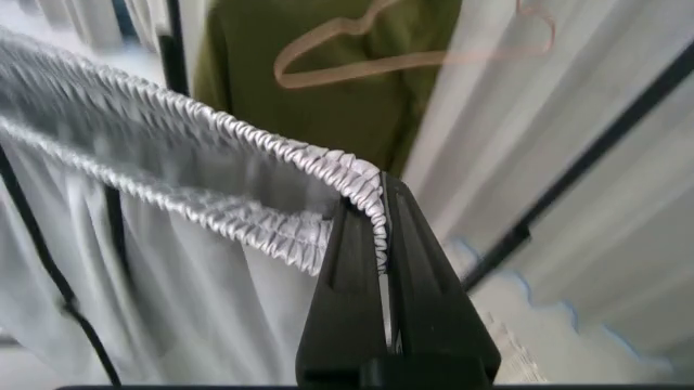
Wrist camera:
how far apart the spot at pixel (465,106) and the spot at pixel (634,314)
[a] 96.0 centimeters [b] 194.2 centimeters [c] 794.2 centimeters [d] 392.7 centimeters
[a]
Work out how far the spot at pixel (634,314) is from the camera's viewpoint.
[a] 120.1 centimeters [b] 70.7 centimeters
[a]
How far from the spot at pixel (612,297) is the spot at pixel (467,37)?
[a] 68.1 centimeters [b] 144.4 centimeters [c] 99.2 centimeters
[c]
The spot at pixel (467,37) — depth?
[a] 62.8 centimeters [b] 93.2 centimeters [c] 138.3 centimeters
[b]
